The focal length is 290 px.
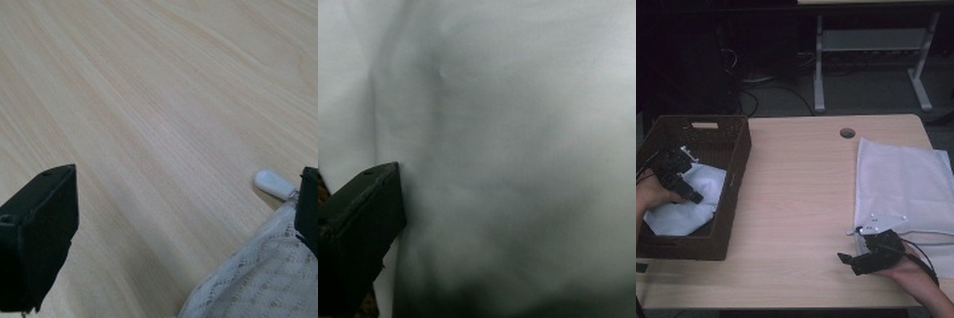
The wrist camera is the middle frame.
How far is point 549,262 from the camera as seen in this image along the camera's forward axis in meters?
0.076

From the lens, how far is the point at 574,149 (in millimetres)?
75

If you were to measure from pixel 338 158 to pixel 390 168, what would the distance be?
58 millimetres

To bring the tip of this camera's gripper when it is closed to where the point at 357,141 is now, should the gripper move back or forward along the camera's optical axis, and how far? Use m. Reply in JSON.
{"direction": "forward", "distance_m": 0.024}

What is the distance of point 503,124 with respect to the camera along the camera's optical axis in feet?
0.275

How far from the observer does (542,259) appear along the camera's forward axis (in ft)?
0.253

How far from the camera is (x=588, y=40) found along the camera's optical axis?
0.082 metres

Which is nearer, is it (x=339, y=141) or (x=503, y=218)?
(x=503, y=218)

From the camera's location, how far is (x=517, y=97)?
0.273ft

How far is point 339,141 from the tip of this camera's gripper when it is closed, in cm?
8.6

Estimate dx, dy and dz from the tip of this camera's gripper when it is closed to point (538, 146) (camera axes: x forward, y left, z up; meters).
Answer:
(-0.033, 0.001, 0.010)

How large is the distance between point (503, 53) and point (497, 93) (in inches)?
0.50

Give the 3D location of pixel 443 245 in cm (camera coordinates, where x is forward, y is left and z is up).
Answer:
(9.0, 1.0, -2.7)

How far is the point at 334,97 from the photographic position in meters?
0.133

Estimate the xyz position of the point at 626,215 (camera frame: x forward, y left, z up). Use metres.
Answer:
(0.073, -0.039, -0.015)

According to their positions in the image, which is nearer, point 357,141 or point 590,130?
point 590,130

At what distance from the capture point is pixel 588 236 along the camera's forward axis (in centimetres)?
7.3

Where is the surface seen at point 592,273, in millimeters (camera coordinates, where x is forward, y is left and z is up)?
(73, -30, -30)

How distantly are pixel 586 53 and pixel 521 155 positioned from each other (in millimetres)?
35

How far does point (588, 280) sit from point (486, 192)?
3.6cm

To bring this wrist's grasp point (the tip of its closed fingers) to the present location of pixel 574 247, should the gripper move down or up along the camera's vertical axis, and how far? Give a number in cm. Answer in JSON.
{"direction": "down", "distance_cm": 1.7}

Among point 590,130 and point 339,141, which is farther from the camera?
point 339,141

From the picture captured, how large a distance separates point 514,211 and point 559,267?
19mm

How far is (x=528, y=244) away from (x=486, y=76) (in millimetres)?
51

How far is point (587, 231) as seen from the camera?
7.4 centimetres
